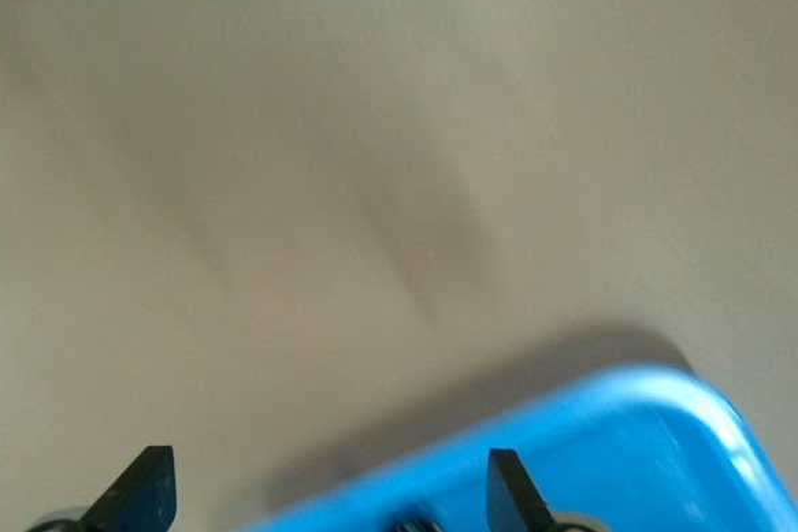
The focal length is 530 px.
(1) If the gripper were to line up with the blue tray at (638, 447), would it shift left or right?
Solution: Right.
